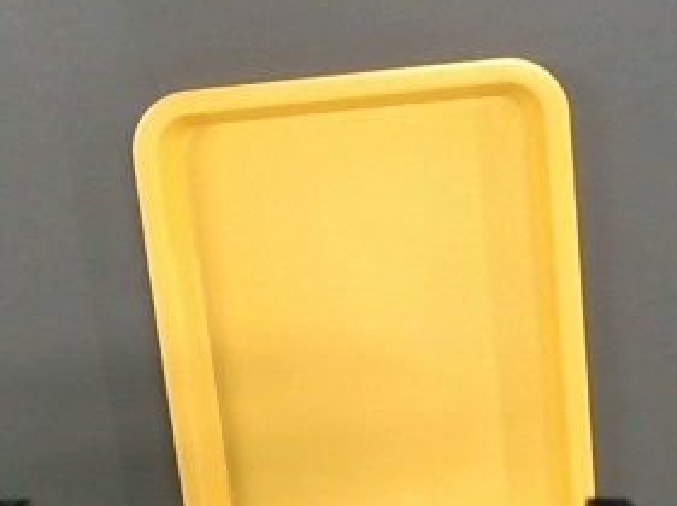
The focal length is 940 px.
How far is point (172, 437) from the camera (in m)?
0.633
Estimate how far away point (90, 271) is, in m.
0.615
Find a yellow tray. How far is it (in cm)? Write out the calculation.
Pixel: (360, 321)
Edges: (160, 349), (582, 311)
Apparent size = √((582 − 160)² + (349 − 311)²) = 424 px
Actual size ≈ 26.6 cm
Distance from the camera = focal length × actual size ÷ apparent size = 940 × 26.6 ÷ 424 = 59.0 cm
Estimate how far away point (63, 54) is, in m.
0.592
